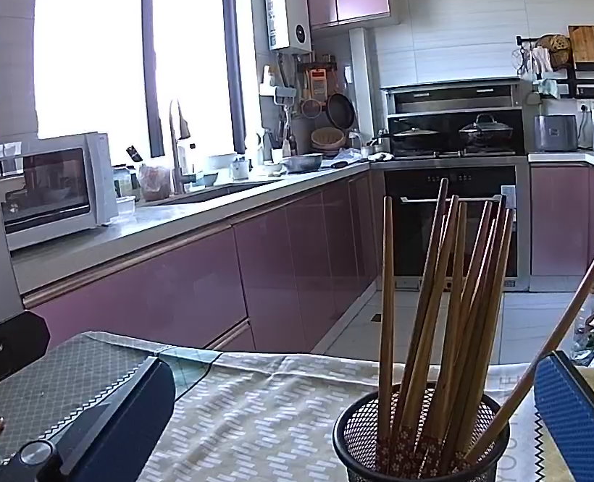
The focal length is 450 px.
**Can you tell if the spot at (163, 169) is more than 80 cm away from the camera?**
yes

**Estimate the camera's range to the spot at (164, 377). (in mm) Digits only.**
105

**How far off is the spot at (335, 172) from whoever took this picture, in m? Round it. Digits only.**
2.10

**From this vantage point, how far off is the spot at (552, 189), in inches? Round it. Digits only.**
83

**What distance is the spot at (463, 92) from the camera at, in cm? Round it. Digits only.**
260

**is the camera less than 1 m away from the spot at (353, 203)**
no

